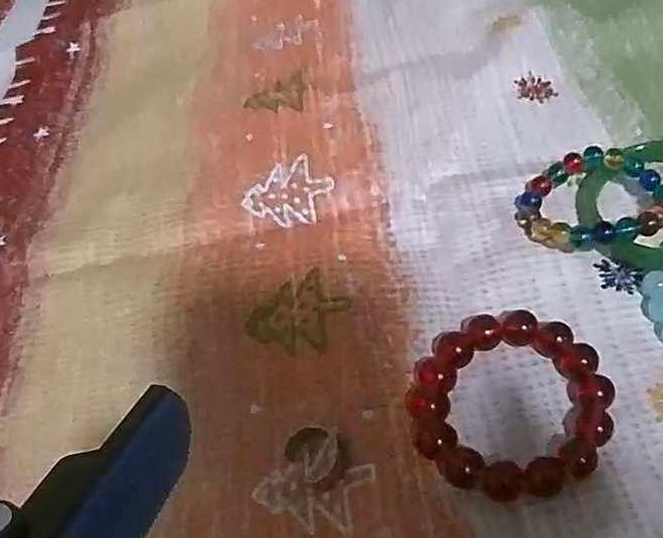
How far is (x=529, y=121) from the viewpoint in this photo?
0.941 feet

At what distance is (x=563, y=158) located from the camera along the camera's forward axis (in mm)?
270

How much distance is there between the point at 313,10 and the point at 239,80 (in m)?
0.079

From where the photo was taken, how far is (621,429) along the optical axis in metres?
0.192

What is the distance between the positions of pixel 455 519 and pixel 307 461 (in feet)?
0.179

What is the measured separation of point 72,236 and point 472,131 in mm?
210

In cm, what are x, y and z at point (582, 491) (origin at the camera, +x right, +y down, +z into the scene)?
(8.0, 7.5, 18.3)

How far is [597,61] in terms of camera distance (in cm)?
30.6

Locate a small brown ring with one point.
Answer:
(313, 454)

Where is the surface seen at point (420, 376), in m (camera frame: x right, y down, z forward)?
(0.031, 0.039, 0.217)

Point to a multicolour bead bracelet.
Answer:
(589, 198)

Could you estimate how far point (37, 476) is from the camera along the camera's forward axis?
0.223 m

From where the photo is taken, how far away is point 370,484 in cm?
19.8

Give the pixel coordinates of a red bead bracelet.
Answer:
(512, 421)

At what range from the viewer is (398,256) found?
0.832ft

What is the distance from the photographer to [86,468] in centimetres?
8.7

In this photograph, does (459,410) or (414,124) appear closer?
(459,410)

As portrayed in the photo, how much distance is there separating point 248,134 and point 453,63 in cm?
11.9

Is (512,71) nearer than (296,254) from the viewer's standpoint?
No

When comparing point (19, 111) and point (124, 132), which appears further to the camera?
point (19, 111)
